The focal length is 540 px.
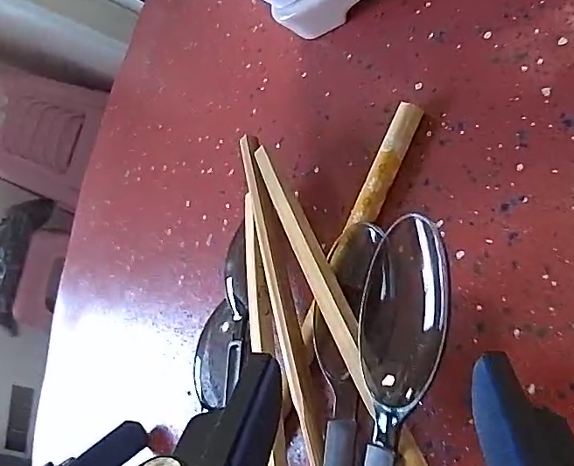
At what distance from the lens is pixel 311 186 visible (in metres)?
0.22

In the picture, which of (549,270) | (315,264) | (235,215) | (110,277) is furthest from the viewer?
(110,277)

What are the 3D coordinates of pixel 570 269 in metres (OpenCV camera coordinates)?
(0.071, 0.010, 0.123)

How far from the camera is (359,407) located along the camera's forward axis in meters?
0.16

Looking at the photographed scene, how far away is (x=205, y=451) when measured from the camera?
0.09 metres

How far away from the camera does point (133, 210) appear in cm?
40.2

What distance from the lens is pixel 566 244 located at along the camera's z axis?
0.13 m

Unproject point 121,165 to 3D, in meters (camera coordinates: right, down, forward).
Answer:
(-0.152, -0.060, 0.471)

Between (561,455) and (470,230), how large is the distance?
8.5 cm

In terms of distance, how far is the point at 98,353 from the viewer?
389 mm

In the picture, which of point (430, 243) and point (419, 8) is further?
point (419, 8)

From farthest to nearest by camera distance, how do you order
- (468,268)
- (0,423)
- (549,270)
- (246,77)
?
(0,423)
(246,77)
(468,268)
(549,270)

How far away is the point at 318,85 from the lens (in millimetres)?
243

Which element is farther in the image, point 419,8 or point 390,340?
point 419,8

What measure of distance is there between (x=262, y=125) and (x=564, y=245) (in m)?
0.18

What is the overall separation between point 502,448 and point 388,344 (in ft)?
0.18

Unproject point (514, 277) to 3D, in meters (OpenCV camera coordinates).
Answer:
(0.061, 0.012, 0.136)

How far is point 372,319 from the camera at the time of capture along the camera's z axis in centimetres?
15.0

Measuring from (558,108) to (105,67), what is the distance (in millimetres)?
1519

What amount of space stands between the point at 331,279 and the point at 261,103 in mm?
139

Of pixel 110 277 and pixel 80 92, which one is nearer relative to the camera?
pixel 110 277

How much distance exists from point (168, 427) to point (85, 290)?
22.8cm

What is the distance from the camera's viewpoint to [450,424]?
0.456 ft
